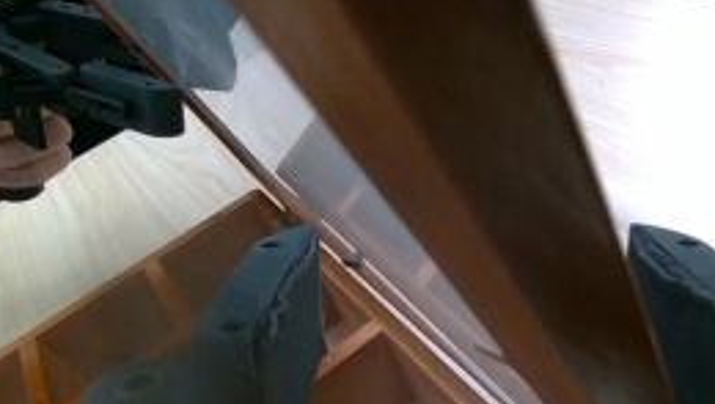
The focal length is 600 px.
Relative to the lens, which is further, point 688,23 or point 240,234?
point 688,23

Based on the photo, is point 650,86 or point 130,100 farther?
point 650,86

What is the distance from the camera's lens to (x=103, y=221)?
46.4cm

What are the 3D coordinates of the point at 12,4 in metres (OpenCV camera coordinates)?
(-0.151, -0.087, 0.285)

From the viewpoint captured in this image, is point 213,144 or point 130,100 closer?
point 130,100

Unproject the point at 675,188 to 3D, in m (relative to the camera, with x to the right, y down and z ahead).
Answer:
(0.165, -0.007, 0.296)

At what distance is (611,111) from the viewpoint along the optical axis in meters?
0.362

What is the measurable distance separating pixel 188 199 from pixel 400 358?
0.269 meters

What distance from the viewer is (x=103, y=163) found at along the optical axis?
1.775 ft

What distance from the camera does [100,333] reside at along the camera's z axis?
1.014 feet

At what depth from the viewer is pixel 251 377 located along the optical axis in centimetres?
7.0

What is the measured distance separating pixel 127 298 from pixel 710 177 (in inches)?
11.97

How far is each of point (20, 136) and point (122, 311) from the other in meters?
0.094

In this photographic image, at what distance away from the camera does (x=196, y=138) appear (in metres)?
0.518

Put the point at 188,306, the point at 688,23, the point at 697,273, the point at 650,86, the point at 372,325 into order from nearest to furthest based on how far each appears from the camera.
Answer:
the point at 697,273
the point at 372,325
the point at 188,306
the point at 650,86
the point at 688,23

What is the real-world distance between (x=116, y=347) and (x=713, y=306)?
0.299 meters

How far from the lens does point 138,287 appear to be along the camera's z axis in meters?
0.310

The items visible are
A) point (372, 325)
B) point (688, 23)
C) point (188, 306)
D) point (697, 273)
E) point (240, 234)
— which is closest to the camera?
point (697, 273)

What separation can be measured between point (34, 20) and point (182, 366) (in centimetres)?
27.4

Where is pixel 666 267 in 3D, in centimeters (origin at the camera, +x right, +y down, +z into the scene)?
(4.6, 1.0, 8.4)

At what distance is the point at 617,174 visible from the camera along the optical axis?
1.041 ft

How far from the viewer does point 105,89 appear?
0.248m

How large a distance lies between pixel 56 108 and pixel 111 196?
0.822ft
